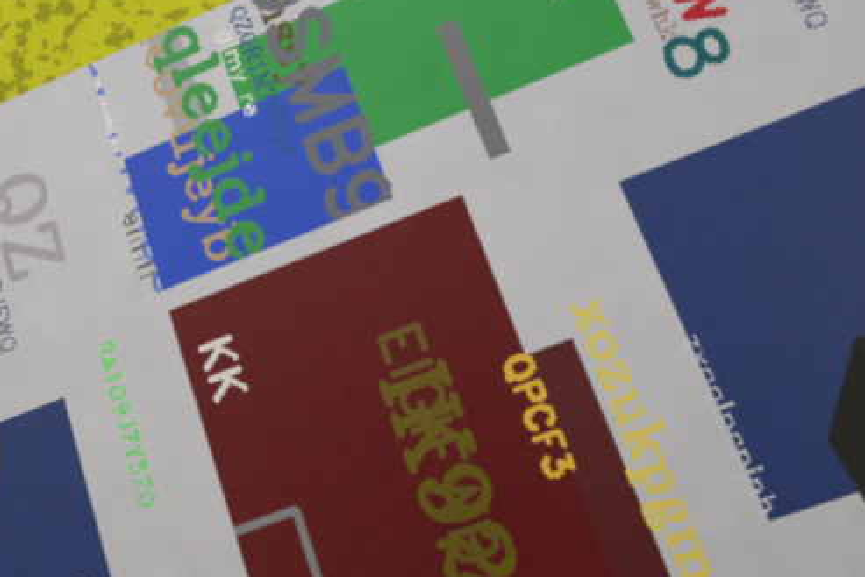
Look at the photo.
Does the sheet of paper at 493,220 appear on the left or right relative to the tool tip? Answer in JSON. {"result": "right"}
teleop check: sideways distance from claw to the surface at 720,64, in centimeters? Answer in JSON. Use signs: + is right. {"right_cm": 7.2}
